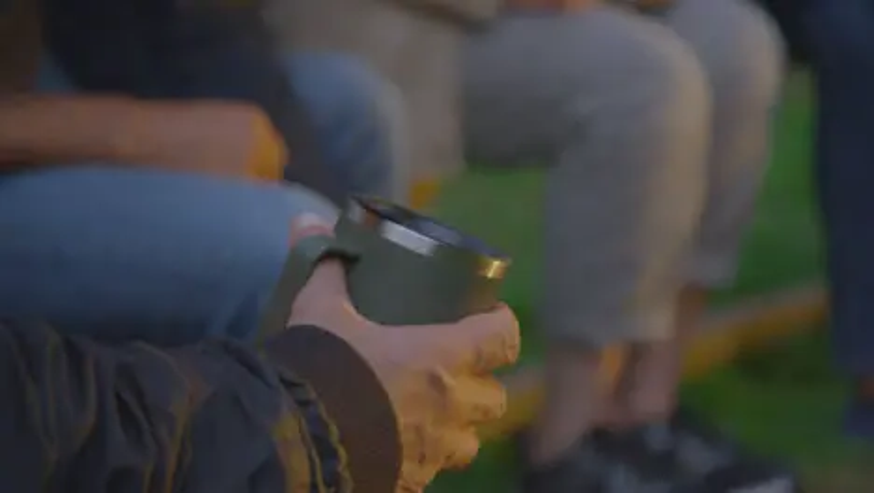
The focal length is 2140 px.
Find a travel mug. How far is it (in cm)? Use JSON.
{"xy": [396, 267], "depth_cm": 111.3}
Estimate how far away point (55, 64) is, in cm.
146.6
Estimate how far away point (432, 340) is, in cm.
111.7
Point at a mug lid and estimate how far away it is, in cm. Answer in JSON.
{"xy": [422, 232], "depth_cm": 111.5}
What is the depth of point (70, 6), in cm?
144.0
